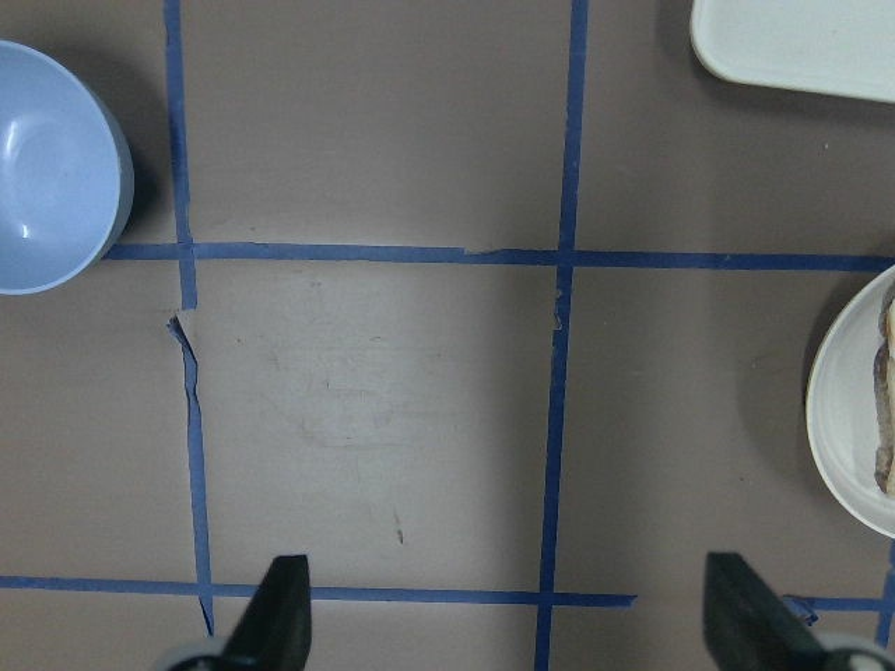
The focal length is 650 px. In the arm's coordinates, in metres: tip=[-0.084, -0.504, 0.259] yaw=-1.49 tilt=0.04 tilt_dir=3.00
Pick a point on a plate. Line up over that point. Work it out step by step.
Plate: pixel (841, 401)
Spot straight below the gripper: (476, 363)
Offset right in the picture ≈ 0.238 m
Offset up in the picture ≈ -0.030 m
Picture right, in the arm's axes = (cos(yaw), sin(yaw)) = (cos(-1.49), sin(-1.49)) = (0.081, -0.997)
Picture up, in the arm's axes = (-sin(yaw), cos(yaw)) = (0.997, 0.081)
Move = offset right × picture right + offset up × picture up = 0.238 × (0.081, -0.997) + (-0.030) × (0.997, 0.081) = (-0.011, -0.240) m
Goal = tip + move = (-0.084, -0.504) + (-0.011, -0.240) = (-0.095, -0.744) m
Length of the move = √((-0.011)² + (-0.240)²) = 0.240 m
Already lined up (within 0.02 m)? 0.240 ≥ 0.02, so no
